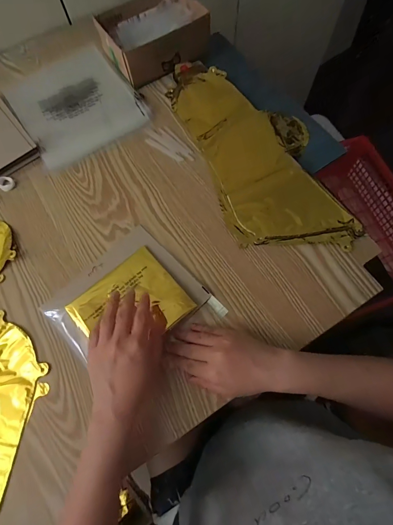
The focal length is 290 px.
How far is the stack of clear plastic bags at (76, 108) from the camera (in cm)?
54.2
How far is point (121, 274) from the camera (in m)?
0.40
